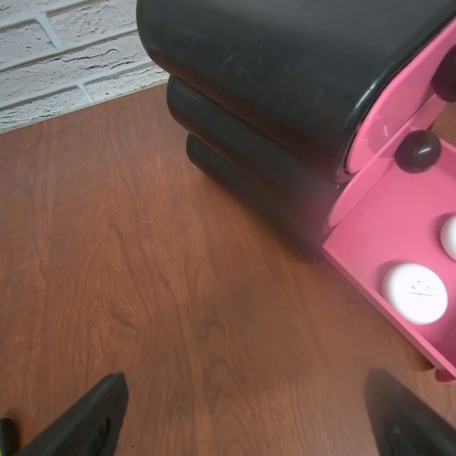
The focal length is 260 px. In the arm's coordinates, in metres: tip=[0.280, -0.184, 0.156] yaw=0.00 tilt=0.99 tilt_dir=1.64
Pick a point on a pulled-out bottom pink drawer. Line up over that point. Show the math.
Pulled-out bottom pink drawer: at (387, 233)
Going straight down, the gripper lands at: (267, 385)
Gap right in the image ≈ 0.130 m
Gap up in the image ≈ 0.128 m
Image right, in the arm's axes = (cos(yaw), sin(yaw)) = (cos(0.00), sin(0.00)) = (1.000, 0.000)
Image up, in the arm's axes = (-sin(yaw), cos(yaw)) = (0.000, 1.000)
Move = gap right × image right + gap up × image up = 0.130 × (1.000, 0.000) + 0.128 × (0.000, 1.000) = (0.130, 0.128) m
New position = tip + move = (0.280, -0.184) + (0.130, 0.128) = (0.410, -0.056) m
Length of the move = √(0.130² + 0.128²) = 0.182 m
Already lined up (within 0.02 m)? 0.182 ≥ 0.02, so no
